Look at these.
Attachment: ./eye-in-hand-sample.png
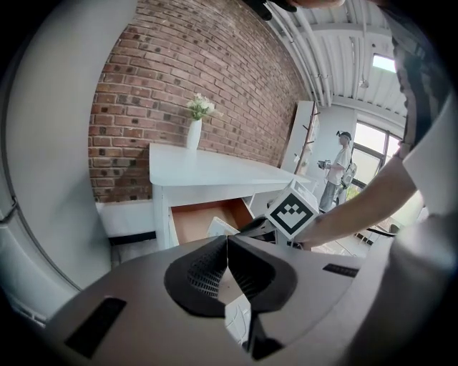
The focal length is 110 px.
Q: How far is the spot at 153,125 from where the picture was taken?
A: Around 50.9 cm.
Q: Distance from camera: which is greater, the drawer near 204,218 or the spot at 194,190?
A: The drawer near 204,218.
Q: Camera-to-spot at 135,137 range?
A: Around 47.6 cm.
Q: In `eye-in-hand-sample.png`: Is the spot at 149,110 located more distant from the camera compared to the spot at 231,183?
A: Yes.
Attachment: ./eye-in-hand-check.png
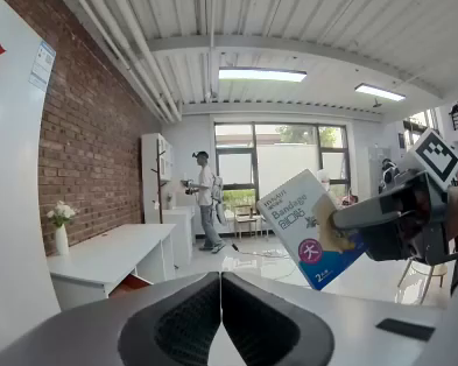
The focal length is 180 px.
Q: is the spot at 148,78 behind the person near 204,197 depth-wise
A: No.
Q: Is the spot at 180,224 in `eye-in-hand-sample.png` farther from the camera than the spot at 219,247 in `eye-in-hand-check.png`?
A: No.
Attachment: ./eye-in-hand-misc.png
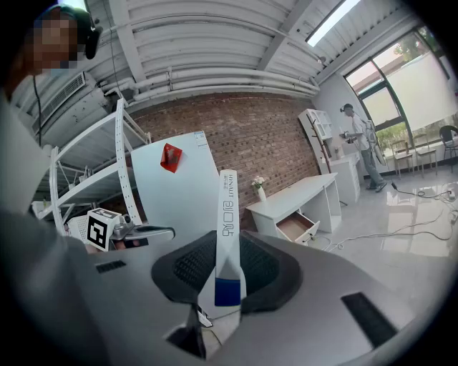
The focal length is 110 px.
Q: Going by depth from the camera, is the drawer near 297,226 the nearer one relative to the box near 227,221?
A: No.
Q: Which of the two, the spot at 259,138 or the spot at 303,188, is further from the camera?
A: The spot at 259,138.
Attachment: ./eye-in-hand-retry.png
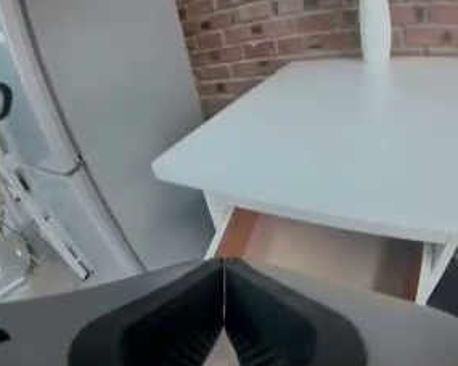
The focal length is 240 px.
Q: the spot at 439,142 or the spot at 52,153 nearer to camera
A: The spot at 439,142.
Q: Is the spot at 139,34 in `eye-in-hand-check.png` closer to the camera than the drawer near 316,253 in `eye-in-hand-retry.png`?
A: No.
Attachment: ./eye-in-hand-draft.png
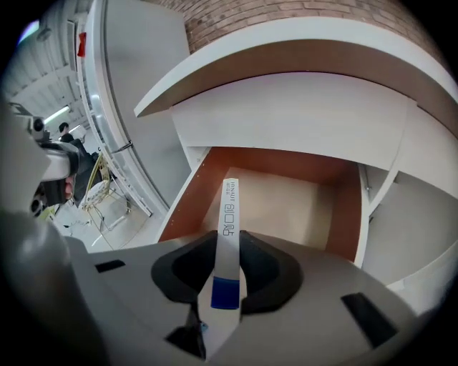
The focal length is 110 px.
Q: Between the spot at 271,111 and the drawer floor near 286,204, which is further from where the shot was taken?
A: The drawer floor near 286,204.
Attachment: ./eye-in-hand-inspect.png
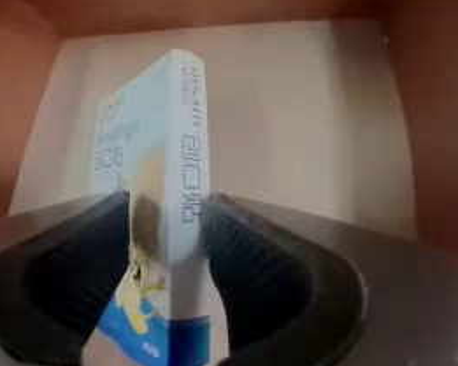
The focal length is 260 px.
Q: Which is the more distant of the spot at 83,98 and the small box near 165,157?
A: The spot at 83,98.
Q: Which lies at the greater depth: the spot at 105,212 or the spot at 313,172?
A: The spot at 313,172.
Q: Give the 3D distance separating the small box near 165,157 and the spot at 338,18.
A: Around 15.6 cm.
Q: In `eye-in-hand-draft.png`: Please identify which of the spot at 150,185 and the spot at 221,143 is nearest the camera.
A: The spot at 221,143.
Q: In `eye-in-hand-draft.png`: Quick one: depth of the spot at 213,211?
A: Around 26.5 cm.
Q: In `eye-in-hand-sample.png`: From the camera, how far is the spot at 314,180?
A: Around 128.2 cm.
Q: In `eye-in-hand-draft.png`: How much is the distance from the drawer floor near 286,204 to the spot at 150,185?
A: Around 53.7 cm.
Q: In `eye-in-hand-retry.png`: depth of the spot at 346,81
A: Around 42.4 cm.
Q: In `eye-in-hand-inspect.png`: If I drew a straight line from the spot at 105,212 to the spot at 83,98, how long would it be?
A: Around 12.8 cm.
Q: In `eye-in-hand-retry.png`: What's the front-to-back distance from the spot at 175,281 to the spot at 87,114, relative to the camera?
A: Around 40.5 cm.
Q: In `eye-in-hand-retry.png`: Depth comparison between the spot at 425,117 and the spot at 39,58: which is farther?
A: The spot at 39,58.
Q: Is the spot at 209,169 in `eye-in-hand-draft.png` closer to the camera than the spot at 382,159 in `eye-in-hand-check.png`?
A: Yes.
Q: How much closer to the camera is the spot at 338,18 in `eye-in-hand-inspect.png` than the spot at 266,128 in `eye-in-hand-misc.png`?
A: 143.5 cm.
